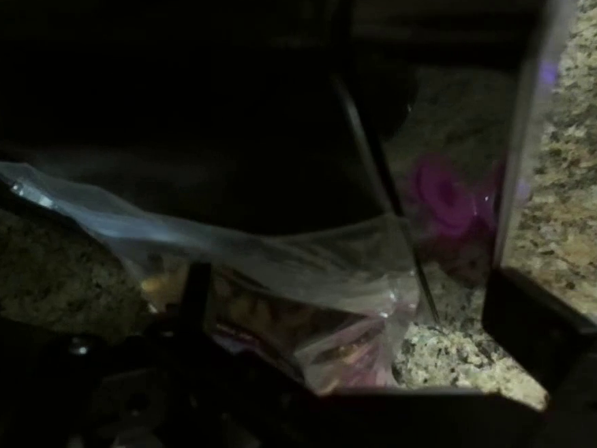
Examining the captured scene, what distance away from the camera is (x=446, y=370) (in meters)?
0.334

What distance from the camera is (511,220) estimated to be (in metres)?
0.126

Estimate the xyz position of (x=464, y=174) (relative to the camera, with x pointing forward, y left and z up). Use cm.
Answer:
(10.4, -3.3, 1.0)

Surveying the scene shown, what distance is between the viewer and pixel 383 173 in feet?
0.365

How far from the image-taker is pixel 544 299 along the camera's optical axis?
136 mm

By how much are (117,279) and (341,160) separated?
1.268ft

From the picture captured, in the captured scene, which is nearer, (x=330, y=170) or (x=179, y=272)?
(x=330, y=170)

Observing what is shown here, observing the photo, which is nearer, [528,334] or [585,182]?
[528,334]

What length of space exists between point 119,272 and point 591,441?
42.7 cm

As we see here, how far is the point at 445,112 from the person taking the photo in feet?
0.280

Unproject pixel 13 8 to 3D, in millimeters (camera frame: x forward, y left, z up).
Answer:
(88, 52, 40)

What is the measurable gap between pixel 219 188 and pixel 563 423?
0.331 feet

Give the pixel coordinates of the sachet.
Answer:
(264,264)

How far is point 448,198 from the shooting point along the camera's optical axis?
117 millimetres

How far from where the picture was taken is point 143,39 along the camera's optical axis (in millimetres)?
87

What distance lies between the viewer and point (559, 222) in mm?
341

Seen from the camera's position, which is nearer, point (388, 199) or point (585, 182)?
point (388, 199)

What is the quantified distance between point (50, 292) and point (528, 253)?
417 millimetres
